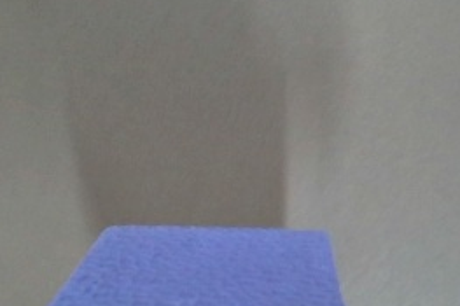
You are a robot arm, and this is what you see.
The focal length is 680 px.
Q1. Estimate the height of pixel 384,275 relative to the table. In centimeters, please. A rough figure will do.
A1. 0 centimetres

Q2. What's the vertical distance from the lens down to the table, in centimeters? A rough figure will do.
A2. 23 centimetres

